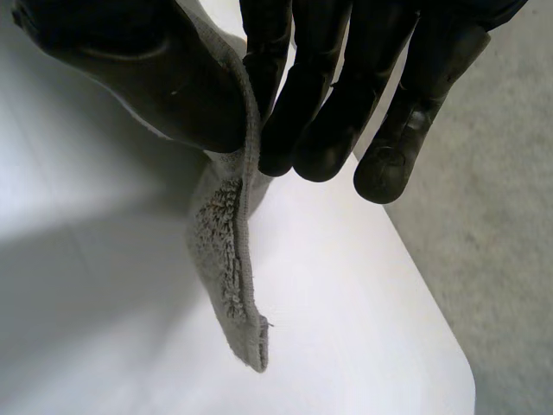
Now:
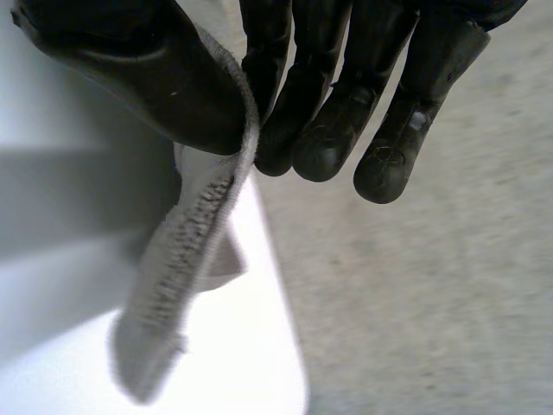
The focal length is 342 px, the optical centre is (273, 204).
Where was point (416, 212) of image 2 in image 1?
[548, 170]
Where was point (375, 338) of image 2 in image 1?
[534, 306]
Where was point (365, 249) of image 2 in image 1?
[498, 219]
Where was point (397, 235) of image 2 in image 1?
[532, 198]
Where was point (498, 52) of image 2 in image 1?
out of view
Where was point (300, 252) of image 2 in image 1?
[430, 236]
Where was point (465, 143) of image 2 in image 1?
out of view
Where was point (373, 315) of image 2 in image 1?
[525, 283]
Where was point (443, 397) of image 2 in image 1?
out of view
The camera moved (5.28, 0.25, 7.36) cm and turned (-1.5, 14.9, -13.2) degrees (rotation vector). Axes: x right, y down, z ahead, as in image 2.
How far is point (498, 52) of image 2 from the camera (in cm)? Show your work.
Same point in image 1: out of view, so can't triangulate
Depth ~ 46.0 cm
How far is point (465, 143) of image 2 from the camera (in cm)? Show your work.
Same point in image 1: out of view, so can't triangulate
Depth ~ 48.8 cm
